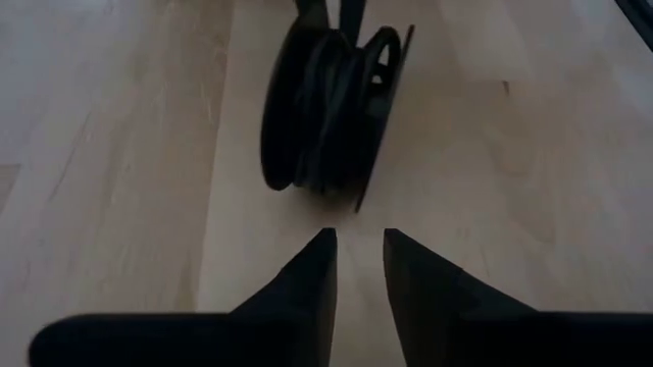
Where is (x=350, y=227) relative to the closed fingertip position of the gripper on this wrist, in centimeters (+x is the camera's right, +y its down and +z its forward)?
(-0.1, -0.2, 2.8)

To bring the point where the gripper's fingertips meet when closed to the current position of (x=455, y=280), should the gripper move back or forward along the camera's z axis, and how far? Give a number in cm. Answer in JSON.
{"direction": "back", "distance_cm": 4.0}

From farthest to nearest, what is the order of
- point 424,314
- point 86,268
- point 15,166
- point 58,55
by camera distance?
point 58,55
point 15,166
point 86,268
point 424,314

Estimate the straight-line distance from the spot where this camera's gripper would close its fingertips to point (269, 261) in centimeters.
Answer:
4.1

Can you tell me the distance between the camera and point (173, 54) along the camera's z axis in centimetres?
18.5

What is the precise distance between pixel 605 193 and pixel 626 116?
5.2 cm

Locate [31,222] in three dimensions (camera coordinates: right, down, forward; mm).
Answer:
(-124, 15, 136)

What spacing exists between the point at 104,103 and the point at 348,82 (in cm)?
14.1

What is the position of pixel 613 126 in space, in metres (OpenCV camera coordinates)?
(0.143, -0.030, 0.164)

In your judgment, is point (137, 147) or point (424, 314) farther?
point (137, 147)

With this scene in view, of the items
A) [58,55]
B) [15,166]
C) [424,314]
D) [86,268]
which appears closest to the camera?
[424,314]

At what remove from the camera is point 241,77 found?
177 mm

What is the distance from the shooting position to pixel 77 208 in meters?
0.140

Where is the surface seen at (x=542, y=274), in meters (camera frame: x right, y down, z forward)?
(0.084, 0.035, 0.129)

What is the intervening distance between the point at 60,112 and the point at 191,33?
0.266 feet

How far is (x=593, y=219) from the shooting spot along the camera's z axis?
0.140 meters

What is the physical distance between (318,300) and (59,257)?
12.2 centimetres

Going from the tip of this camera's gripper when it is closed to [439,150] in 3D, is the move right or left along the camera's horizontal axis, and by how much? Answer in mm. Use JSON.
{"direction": "right", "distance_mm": 42}

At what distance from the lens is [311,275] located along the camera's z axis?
7.2cm

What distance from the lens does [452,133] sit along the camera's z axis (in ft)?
0.529

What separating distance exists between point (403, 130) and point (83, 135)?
0.509 ft

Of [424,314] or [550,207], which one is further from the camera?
[550,207]

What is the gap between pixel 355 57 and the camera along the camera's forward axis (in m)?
0.097

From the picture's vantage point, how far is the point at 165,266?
0.422 ft

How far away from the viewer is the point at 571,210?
0.142m

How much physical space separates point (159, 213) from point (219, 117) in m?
0.055

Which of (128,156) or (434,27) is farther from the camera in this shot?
(434,27)
